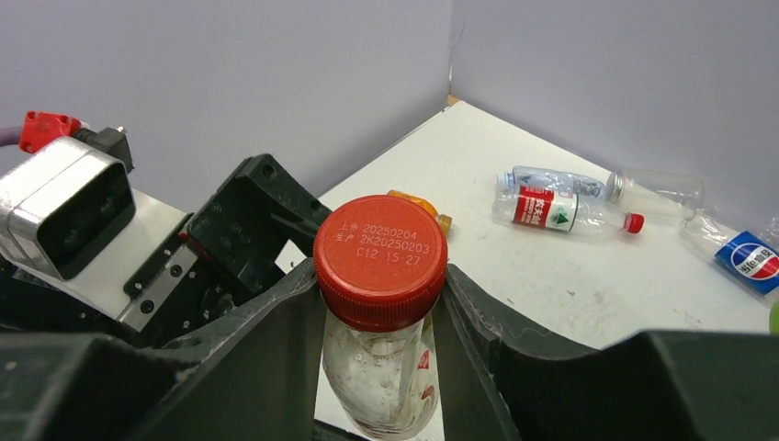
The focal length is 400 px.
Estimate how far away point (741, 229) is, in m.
0.623
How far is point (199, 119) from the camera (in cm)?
56.5
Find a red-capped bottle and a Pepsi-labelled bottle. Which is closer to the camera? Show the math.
Red-capped bottle: pixel (379, 245), depth ≈ 11.4 cm
Pepsi-labelled bottle: pixel (739, 252), depth ≈ 56.0 cm
Depths: 11.4 < 56.0
Closer: red-capped bottle
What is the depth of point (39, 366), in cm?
3.2
